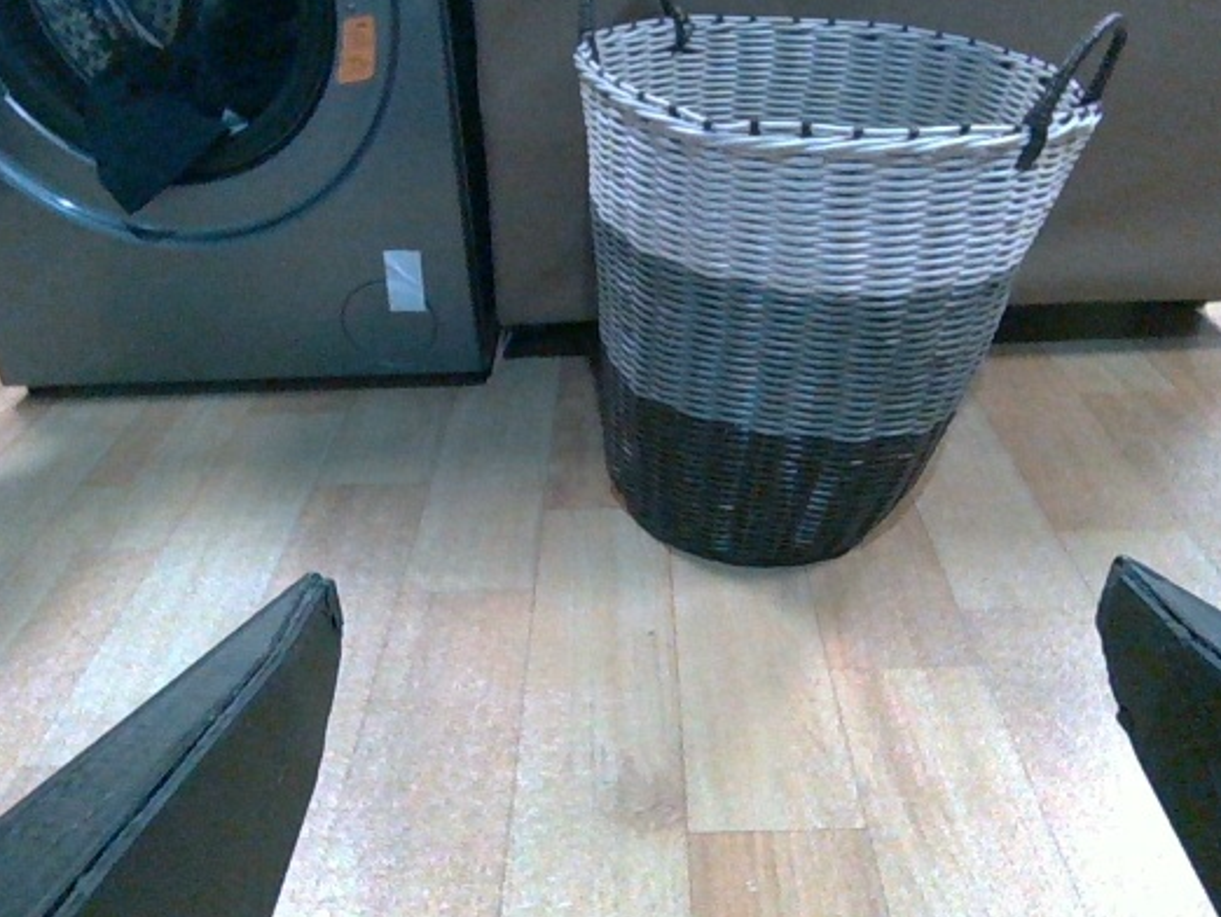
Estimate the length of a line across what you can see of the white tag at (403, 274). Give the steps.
True span ≈ 6.9 cm
Endpoints: (401, 252), (408, 312)
Span in the image = √((408 - 401)² + (312 - 252)²) = 60 px
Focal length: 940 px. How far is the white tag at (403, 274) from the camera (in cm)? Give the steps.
Depth = focal length × true span / span in the image = 940 × 6.9 / 60 = 108.1 cm
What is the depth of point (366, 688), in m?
0.75
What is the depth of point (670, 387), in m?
0.78
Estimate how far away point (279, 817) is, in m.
0.09
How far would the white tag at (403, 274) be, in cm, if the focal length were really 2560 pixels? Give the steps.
Depth = focal length × true span / span in the image = 2560 × 6.9 / 60 = 294.4 cm
